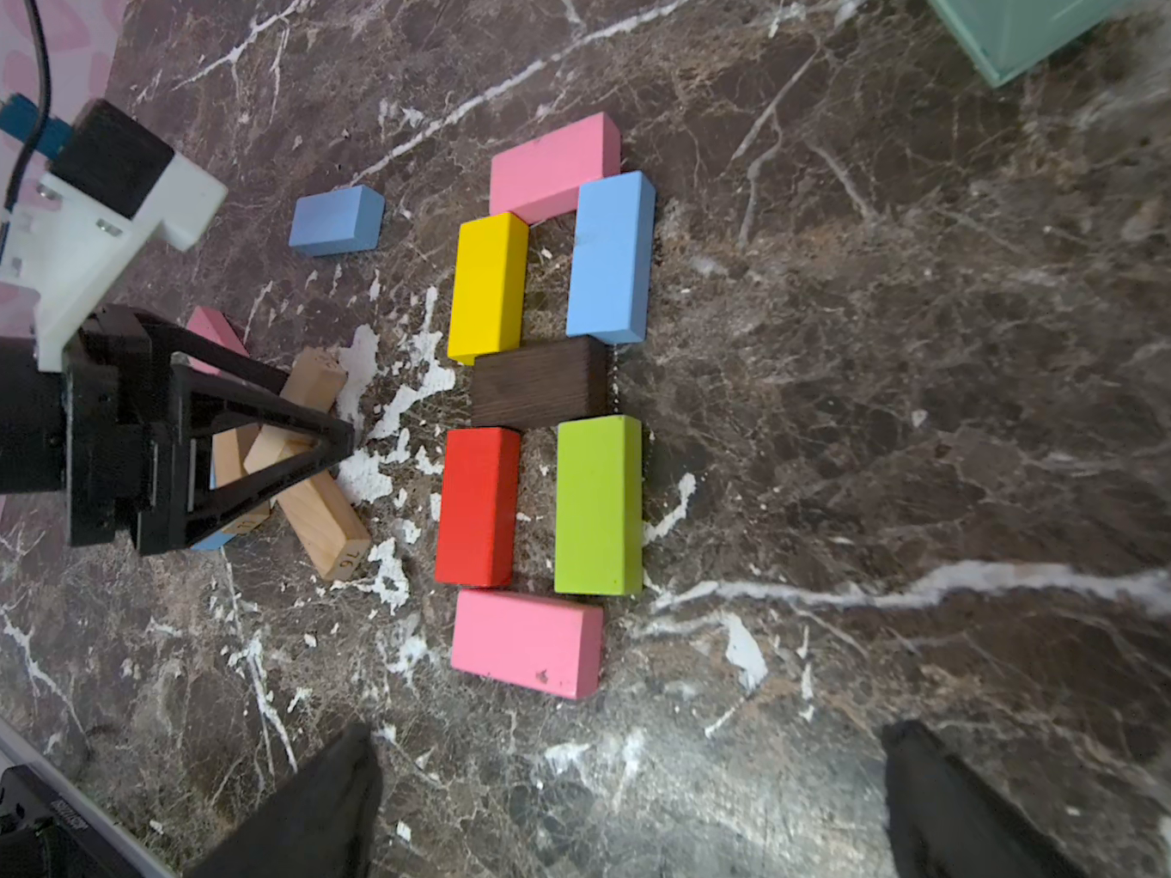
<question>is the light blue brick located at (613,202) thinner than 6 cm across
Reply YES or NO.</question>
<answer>YES</answer>
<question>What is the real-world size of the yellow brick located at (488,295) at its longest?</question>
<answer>around 6.0 cm</answer>
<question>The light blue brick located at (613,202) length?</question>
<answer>around 6.3 cm</answer>
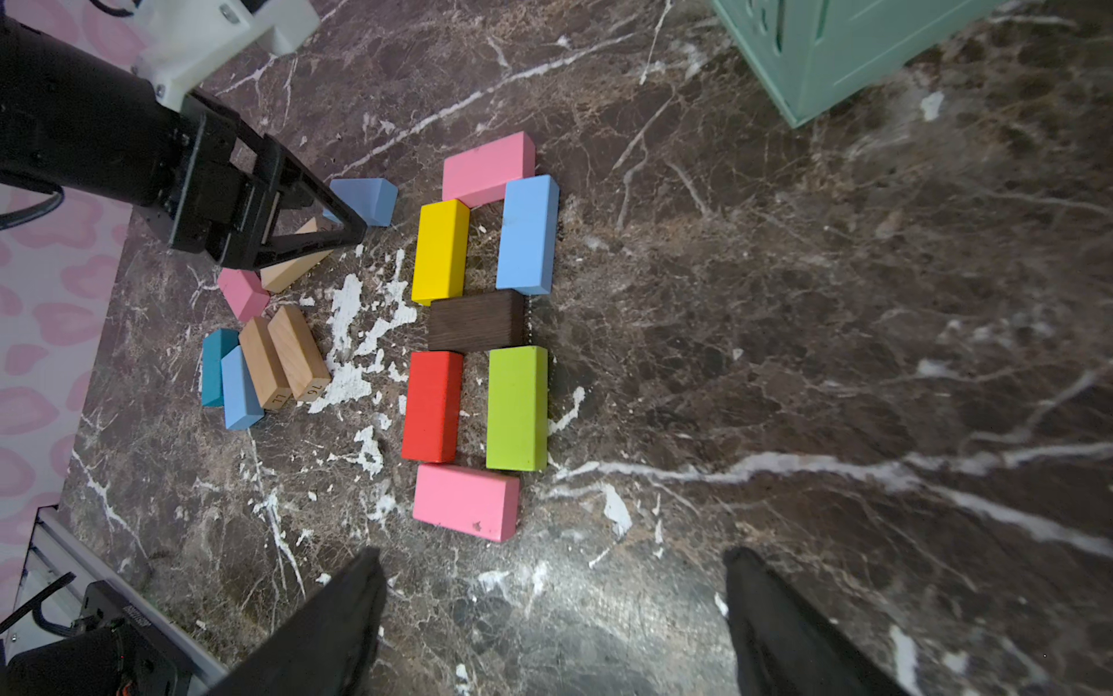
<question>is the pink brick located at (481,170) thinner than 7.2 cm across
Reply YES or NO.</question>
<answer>YES</answer>
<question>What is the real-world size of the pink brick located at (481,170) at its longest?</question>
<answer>around 6.4 cm</answer>
